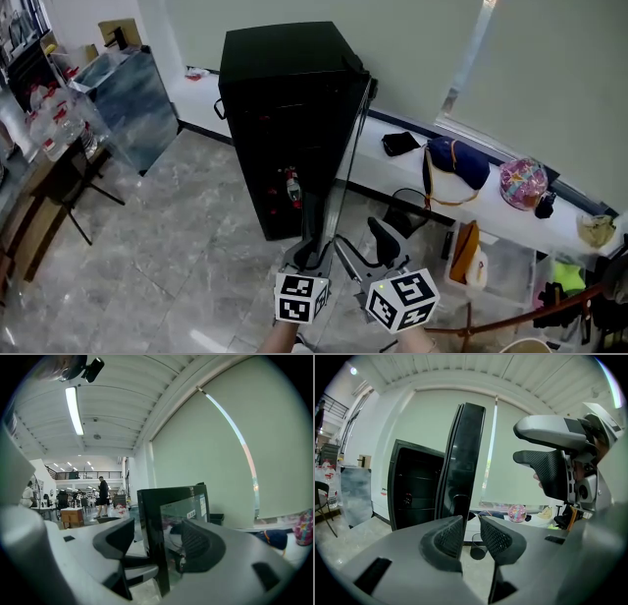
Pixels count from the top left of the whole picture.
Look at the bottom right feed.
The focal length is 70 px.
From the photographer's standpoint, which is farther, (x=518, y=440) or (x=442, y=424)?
(x=518, y=440)

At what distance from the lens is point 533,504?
1.18 meters

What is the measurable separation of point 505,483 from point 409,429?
69.31 inches

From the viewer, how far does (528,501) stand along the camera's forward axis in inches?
45.51

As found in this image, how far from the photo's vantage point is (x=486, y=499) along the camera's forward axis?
1068mm

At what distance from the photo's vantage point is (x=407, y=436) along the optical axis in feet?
2.84

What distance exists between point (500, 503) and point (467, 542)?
71.8 cm

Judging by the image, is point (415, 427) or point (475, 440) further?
point (415, 427)

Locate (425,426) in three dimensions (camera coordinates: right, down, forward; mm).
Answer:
(-702, -813, 897)

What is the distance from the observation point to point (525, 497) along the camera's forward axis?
1.14 m

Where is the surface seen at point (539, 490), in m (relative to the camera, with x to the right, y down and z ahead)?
(1.324, 0.212, 1.174)

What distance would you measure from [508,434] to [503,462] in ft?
1.63

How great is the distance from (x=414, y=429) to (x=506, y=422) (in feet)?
5.03

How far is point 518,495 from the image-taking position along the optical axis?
3.682 ft

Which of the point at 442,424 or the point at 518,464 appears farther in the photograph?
the point at 518,464

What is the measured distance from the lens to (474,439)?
98mm

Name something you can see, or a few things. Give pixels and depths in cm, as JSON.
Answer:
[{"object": "fridge door", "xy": [464, 452], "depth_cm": 9.7}]

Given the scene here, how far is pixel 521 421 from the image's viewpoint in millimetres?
55
